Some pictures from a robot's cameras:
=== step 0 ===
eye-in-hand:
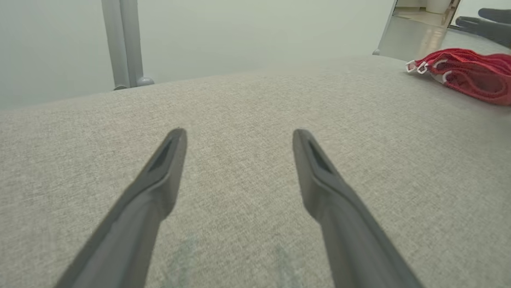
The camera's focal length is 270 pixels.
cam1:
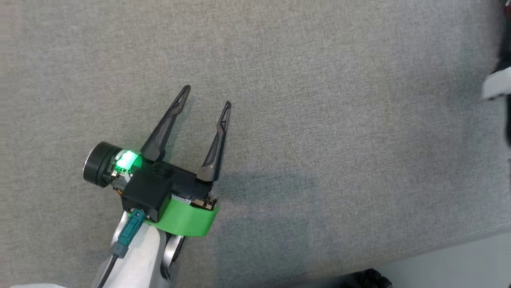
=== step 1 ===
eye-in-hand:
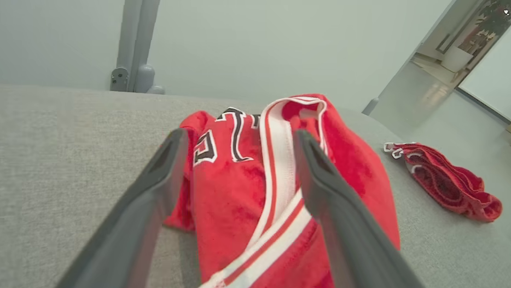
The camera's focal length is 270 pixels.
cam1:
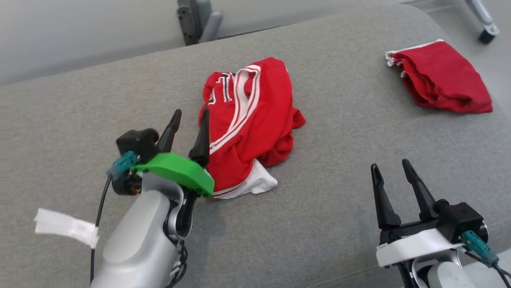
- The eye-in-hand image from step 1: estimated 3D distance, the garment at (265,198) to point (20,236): 15.6 cm
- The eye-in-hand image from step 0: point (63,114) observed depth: 22.1 cm
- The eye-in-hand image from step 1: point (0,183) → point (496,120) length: 411.4 cm
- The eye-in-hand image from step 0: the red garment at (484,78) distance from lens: 36.9 cm
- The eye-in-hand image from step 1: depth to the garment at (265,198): 17.1 cm
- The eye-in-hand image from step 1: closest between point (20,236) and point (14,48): point (20,236)
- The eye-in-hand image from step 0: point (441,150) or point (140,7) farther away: point (140,7)
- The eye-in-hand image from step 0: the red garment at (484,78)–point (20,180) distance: 51.1 cm
